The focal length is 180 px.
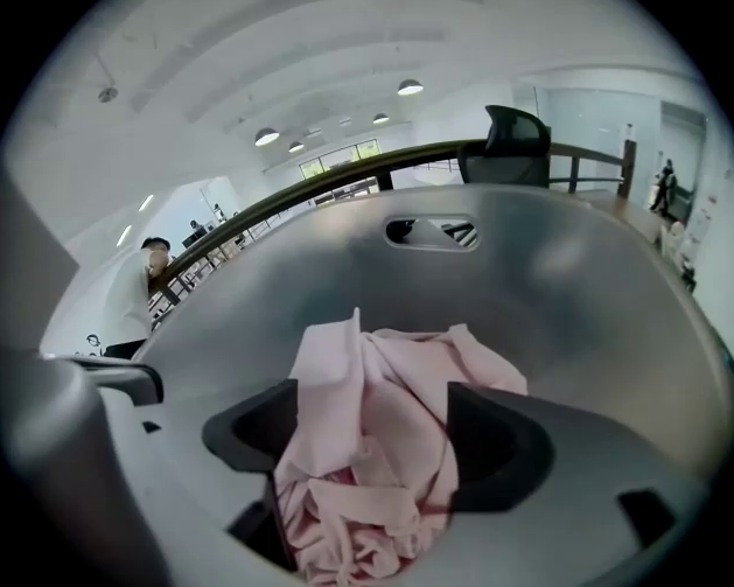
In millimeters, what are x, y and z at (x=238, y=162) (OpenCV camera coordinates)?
(-3073, -3134, 3078)

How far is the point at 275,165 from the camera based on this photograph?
425.8 cm

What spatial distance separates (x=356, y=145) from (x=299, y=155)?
5.666 ft

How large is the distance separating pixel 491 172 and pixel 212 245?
1057 millimetres

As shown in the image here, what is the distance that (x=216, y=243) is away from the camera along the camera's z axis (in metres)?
0.617

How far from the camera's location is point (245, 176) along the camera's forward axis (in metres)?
3.413

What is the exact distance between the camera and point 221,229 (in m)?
0.595

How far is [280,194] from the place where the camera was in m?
0.548

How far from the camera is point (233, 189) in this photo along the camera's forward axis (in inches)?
123.13

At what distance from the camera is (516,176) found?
0.352 meters

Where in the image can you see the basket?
(566,285)

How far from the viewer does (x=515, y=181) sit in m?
0.358

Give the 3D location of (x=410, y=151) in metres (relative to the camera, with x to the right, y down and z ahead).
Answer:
(0.149, -0.499, 0.507)

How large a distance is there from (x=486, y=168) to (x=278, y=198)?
667 mm

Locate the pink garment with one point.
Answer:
[385,460]
